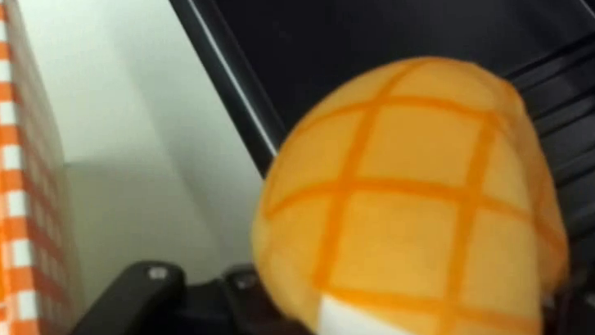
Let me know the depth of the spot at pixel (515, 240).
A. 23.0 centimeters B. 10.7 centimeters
B
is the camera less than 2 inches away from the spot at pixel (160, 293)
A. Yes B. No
B
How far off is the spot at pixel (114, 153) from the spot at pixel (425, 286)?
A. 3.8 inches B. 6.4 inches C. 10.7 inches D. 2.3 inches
B
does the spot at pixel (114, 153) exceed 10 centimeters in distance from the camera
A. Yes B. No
A
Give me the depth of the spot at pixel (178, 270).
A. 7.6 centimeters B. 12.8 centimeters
B
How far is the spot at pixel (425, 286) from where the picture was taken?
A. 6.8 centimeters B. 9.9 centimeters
B
